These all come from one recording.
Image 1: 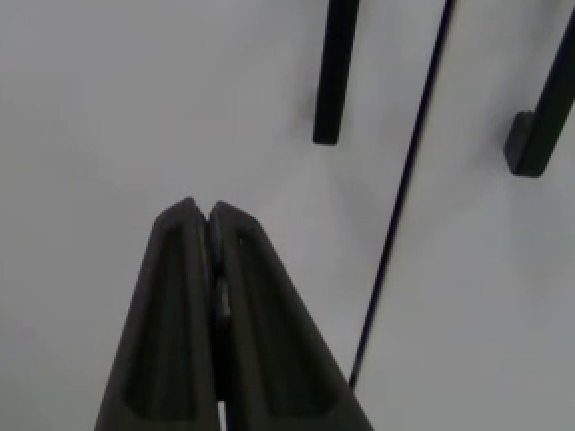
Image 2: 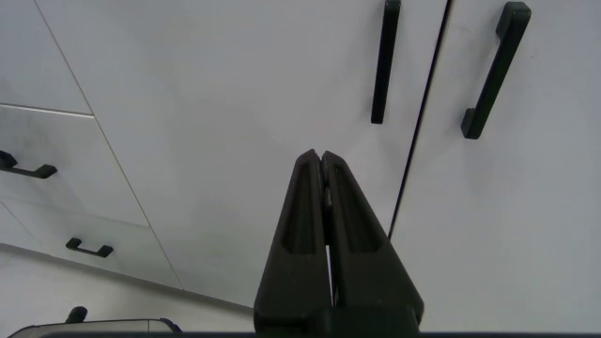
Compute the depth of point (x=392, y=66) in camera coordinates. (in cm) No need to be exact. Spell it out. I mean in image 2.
twenty-five centimetres
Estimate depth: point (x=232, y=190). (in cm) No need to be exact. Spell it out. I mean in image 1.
thirty-four centimetres
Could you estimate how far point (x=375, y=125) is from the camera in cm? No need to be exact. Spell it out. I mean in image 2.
twenty-nine centimetres
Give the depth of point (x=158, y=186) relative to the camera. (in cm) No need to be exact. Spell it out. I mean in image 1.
thirty-four centimetres
